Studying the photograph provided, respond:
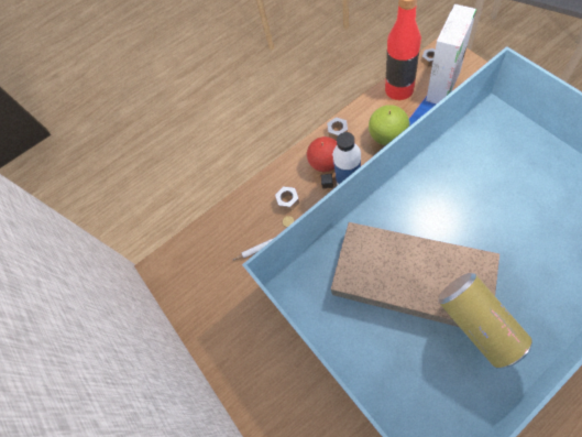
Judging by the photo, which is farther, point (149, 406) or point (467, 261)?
point (467, 261)

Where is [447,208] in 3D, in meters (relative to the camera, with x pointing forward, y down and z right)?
(0.780, -0.018, 0.280)

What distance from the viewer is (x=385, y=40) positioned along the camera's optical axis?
2039mm

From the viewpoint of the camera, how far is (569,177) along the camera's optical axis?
0.77 meters

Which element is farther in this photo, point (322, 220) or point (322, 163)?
point (322, 163)

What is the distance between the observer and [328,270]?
76.9cm

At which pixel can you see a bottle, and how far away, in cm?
(403,48), 76.9 cm

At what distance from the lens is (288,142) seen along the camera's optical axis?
74.25 inches

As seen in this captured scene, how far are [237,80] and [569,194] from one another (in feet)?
5.36

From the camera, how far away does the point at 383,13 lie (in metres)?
2.11

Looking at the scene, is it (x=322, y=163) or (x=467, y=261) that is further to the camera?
(x=322, y=163)

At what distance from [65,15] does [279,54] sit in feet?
4.29

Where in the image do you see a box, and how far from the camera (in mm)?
(450, 53), 746 mm

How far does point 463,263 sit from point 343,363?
24.8 cm

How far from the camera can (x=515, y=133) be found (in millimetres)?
819

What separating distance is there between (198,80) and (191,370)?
170.4cm

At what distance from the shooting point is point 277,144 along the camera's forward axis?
1.89m

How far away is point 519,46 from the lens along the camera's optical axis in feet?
6.25

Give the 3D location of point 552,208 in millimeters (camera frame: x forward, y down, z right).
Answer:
(750, -17, 455)
